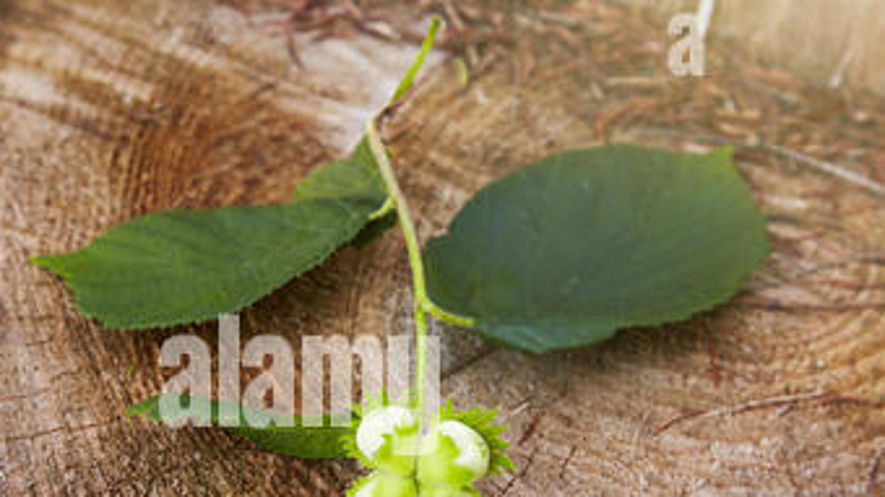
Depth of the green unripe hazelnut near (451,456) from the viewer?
38 centimeters
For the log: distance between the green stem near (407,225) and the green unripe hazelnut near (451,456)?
8 centimeters
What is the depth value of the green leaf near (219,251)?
44 centimeters
